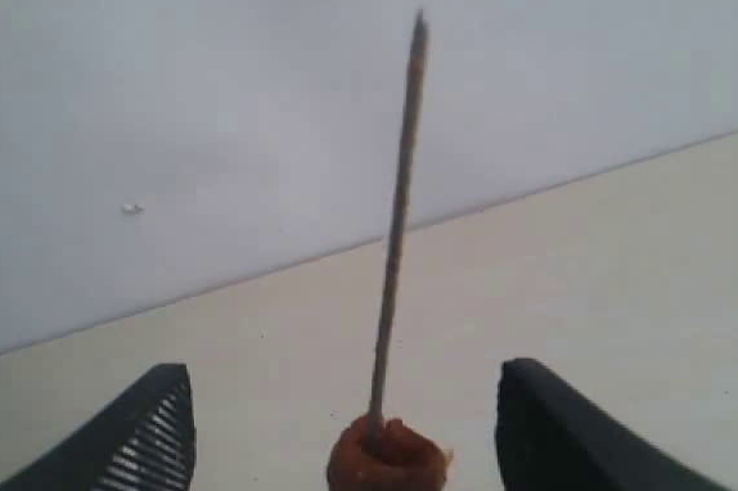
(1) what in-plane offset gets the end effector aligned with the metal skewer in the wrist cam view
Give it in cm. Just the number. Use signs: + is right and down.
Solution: 4.8, -3.4
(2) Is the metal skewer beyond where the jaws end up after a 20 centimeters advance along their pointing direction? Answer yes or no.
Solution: yes
